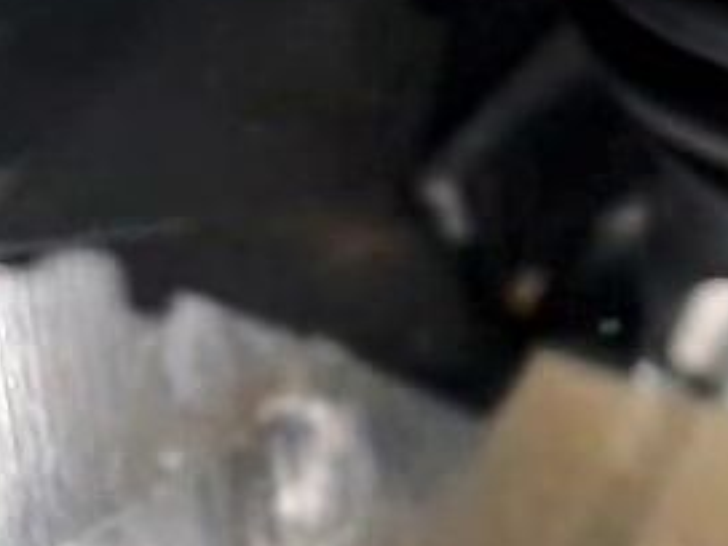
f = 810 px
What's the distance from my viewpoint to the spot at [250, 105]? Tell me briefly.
The spot at [250, 105] sits about 7.4 centimetres away.

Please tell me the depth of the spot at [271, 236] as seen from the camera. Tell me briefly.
Its depth is about 8.1 centimetres.

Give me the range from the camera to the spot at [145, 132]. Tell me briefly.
I'd estimate 6.8 centimetres.

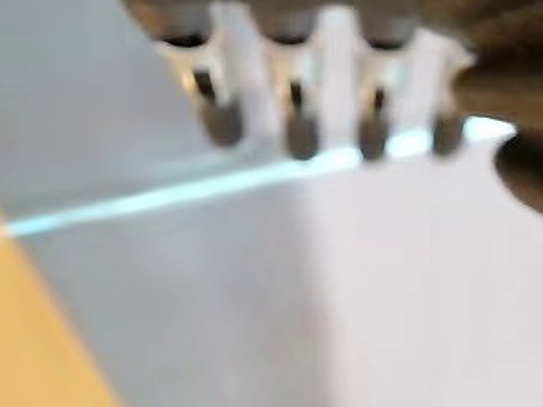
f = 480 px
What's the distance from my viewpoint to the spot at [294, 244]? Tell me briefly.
The spot at [294, 244] sits about 80.6 centimetres away.

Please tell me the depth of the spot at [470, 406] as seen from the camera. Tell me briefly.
Its depth is about 110.6 centimetres.

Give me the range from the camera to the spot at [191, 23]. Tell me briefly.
I'd estimate 13.0 centimetres.

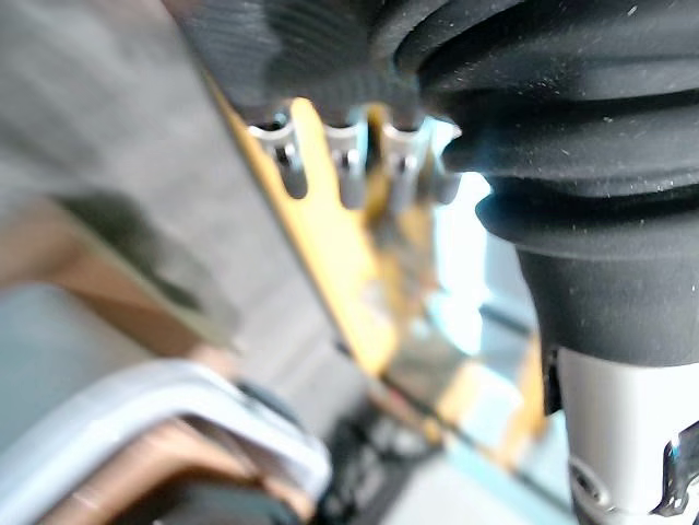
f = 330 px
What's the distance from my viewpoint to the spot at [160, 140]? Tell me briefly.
The spot at [160, 140] sits about 56.9 centimetres away.

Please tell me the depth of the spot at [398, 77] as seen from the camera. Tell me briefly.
Its depth is about 8.2 centimetres.

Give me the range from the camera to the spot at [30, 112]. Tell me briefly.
I'd estimate 43.3 centimetres.

